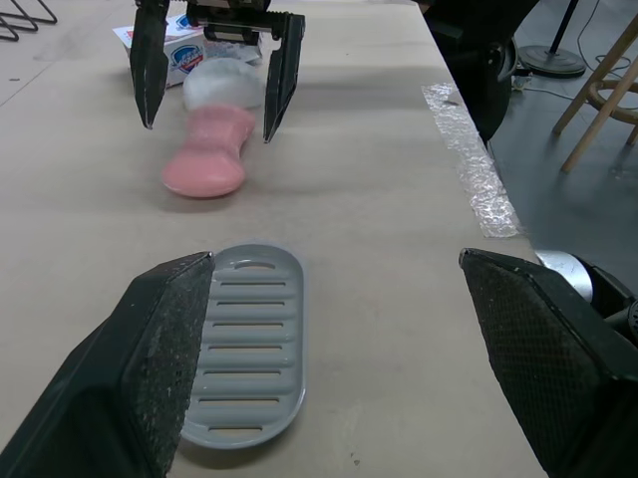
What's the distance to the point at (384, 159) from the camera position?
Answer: ~10.8 in.
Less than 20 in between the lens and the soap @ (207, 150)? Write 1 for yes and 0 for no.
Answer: 1
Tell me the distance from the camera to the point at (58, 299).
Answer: ~7.5 in.
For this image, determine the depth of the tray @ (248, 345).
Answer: ~6.8 in.
